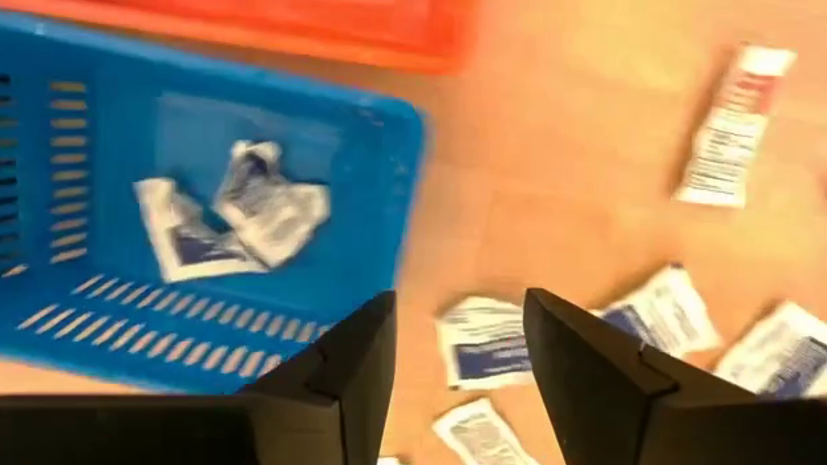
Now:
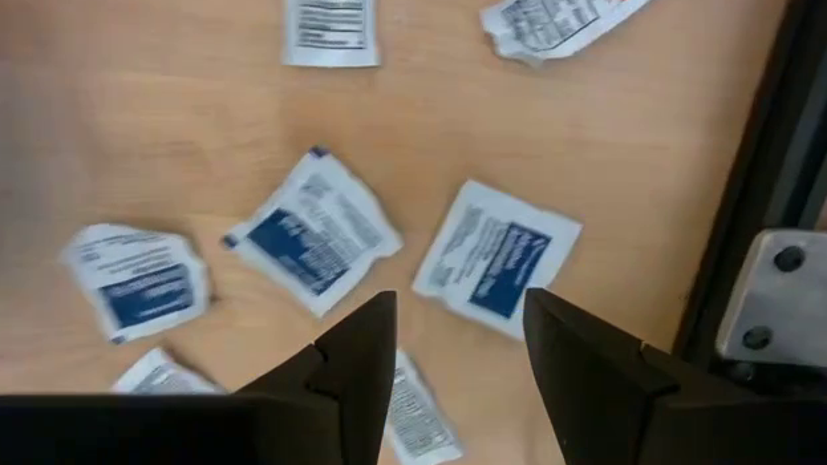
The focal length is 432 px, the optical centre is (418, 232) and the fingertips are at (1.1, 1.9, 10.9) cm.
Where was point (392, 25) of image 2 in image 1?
[758, 179]
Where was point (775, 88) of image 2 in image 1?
out of view
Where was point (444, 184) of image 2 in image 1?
[762, 300]
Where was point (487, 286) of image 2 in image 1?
[774, 384]
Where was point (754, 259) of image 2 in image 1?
out of view
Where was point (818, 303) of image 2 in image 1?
out of view
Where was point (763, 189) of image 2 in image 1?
out of view
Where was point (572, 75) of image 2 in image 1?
out of view
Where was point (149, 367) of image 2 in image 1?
[471, 412]
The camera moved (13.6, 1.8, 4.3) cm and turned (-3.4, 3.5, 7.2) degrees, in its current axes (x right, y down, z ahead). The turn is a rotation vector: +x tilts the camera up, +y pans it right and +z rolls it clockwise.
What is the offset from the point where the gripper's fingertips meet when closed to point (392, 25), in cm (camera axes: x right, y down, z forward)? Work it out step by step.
Same point in image 1: (758, 179)
Lens distortion: small
With the camera's turn undone = (758, 179) rotated by (3.4, -3.5, -7.2) degrees = (710, 116)
Disparity in x = 710 − 392 = 318 px
Pixels from centre = 710 − 418 = 292 px
Depth = (focal length × move right − pixels from centre × move ahead) ÷ disparity = (432 × 13.6 − 292 × 4.3) ÷ 318 = (5875.2 − 1255.6) ÷ 318 = 4619.6 ÷ 318 = 14.5 cm
Right of the camera = (x − centre x) × depth ÷ focal length = (392 − 418) × 14.5 ÷ 432 = -0.9 cm
Down from the camera = (y − centre y) × depth ÷ focal length = (25 − 232) × 14.5 ÷ 432 = -6.9 cm
Offset = (right, down, depth) − fingertips = (-0.9, -6.9, 14.5) − (1.1, 1.9, 10.9) = (-2.0, -8.8, 3.6) cm
If I closed now, would that point be between the fingertips? no
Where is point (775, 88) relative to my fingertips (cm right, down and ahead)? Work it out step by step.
Same point in image 1: out of view, so can't triangulate
Depth by eye ≈ 14.5 cm
Right of the camera ≈ 12.2 cm
Down from the camera ≈ -4.9 cm
Offset = (right, down, depth) − fingertips = (12.2, -4.9, 14.5) − (1.1, 1.9, 10.9) = (11.1, -6.8, 3.6) cm
If I closed now, would that point be between the fingertips? no
